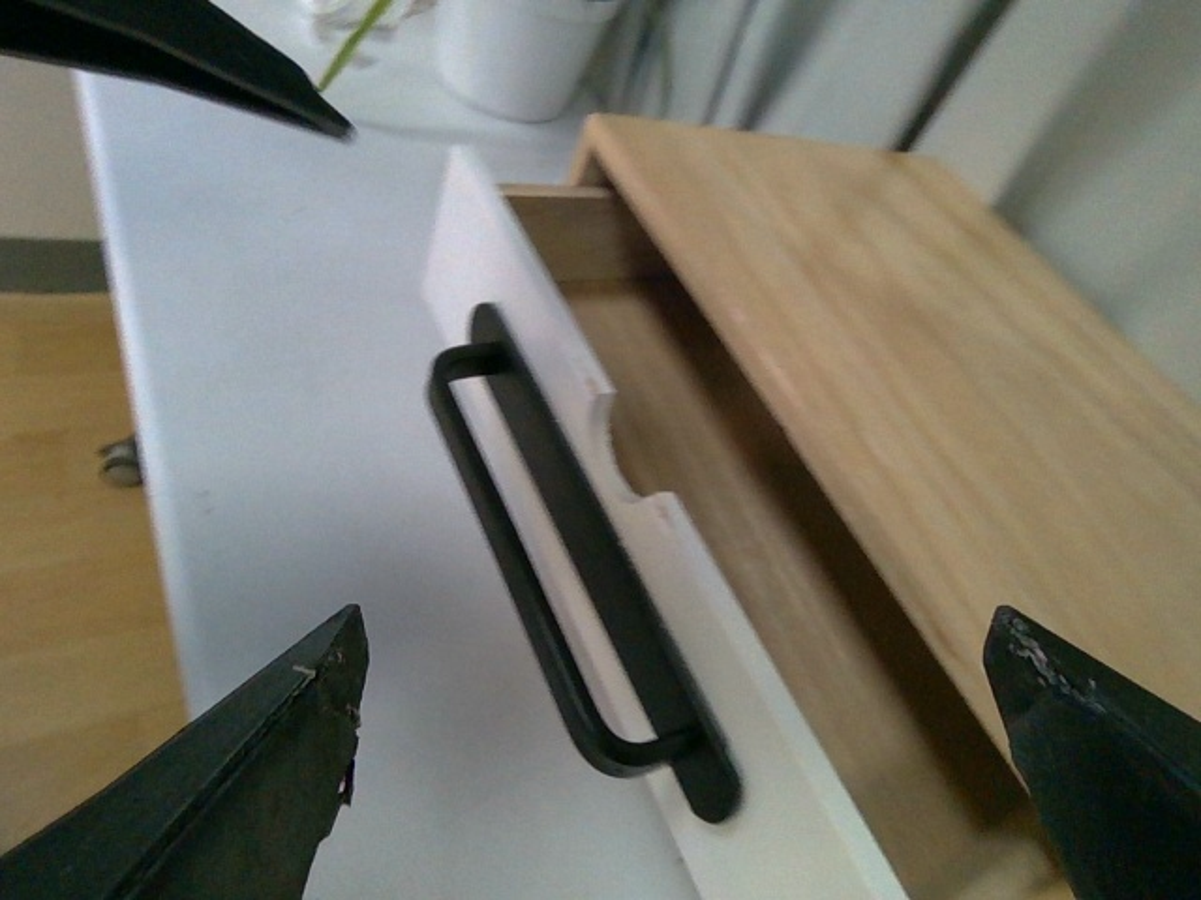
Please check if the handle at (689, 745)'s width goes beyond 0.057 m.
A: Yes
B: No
B

